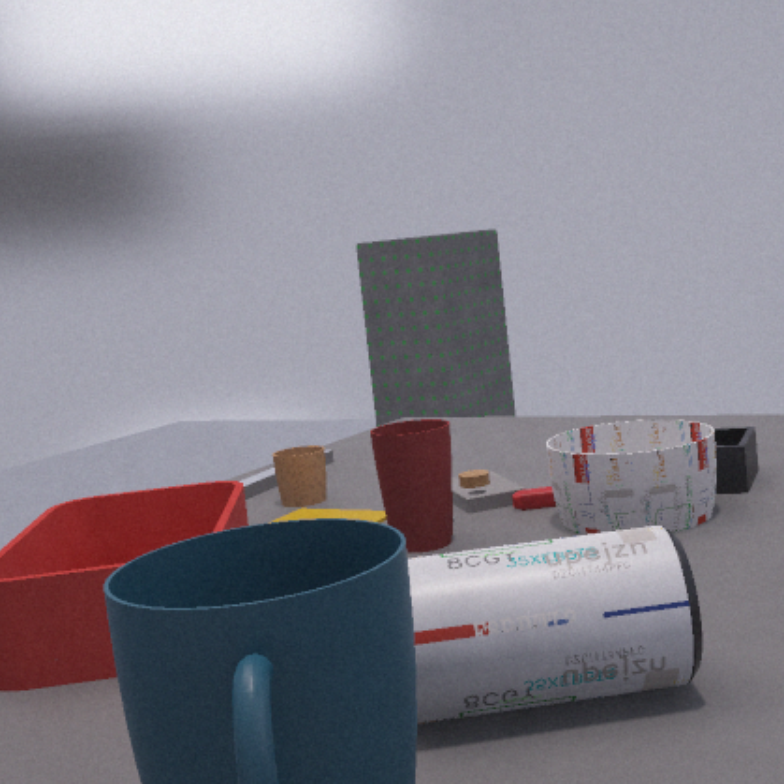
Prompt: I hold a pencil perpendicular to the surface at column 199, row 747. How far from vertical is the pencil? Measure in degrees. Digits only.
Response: 87

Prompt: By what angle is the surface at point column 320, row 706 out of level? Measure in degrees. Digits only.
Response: 87

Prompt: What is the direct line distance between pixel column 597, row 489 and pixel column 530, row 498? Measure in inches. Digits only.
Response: 4

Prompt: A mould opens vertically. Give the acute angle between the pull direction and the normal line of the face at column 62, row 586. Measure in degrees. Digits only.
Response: 90

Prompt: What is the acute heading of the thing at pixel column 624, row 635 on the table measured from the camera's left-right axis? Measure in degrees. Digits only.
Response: 1

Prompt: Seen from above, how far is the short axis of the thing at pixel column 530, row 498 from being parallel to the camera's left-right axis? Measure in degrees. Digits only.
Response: 90

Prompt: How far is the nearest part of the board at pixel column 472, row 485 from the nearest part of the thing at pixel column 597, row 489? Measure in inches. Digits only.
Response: 2

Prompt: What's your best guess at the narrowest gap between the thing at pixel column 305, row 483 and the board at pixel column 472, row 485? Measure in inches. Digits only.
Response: 3

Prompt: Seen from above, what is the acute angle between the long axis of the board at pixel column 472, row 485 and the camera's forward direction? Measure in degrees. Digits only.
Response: 14

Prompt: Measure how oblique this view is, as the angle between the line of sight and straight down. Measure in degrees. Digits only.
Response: 82

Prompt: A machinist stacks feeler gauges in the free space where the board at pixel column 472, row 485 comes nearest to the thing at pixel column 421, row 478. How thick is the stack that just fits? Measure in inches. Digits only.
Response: 2

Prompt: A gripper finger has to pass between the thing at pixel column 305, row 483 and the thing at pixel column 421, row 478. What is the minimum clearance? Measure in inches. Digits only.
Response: 6

